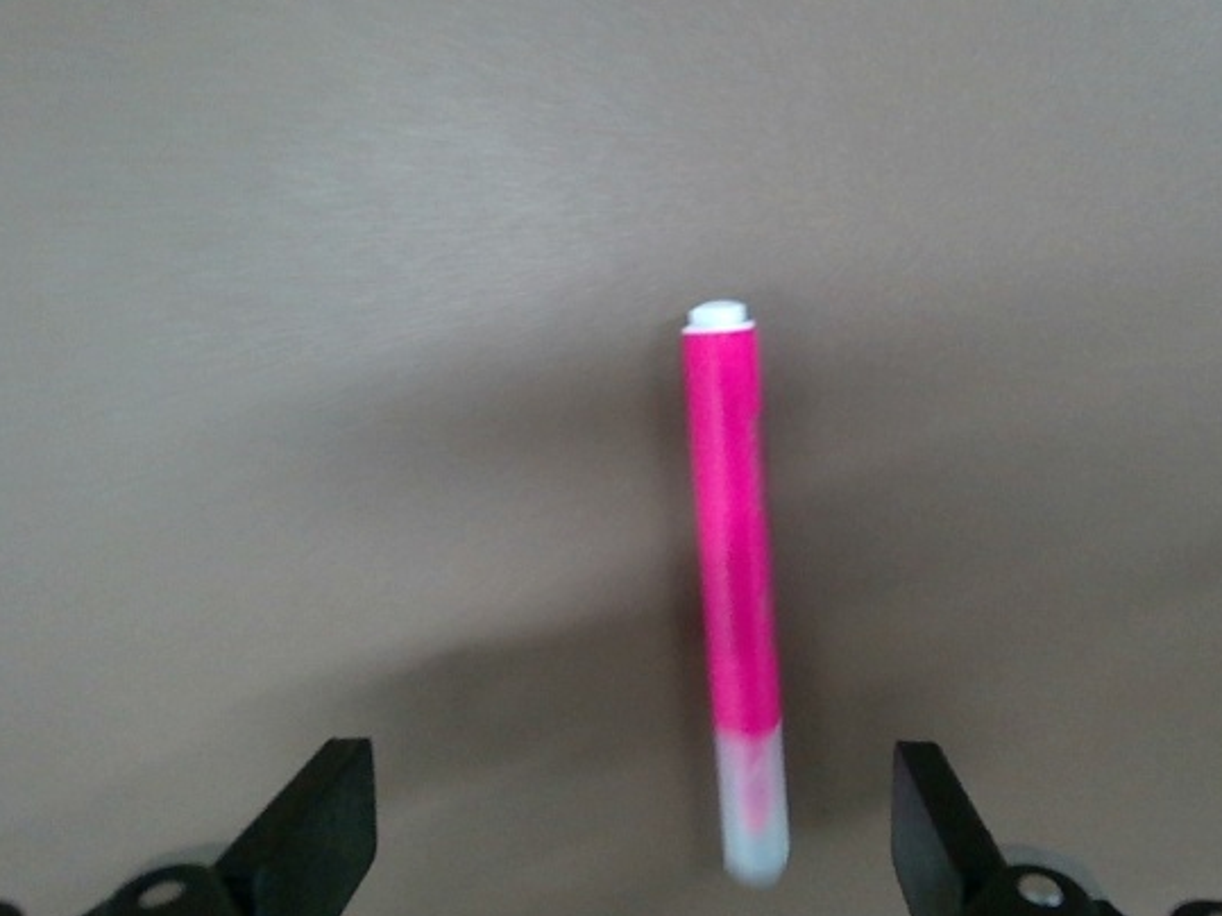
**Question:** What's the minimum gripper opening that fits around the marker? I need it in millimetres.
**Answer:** Approximately 15 millimetres.

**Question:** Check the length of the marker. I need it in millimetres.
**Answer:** Best guess, 135 millimetres.

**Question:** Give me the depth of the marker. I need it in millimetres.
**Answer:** Approximately 185 millimetres.

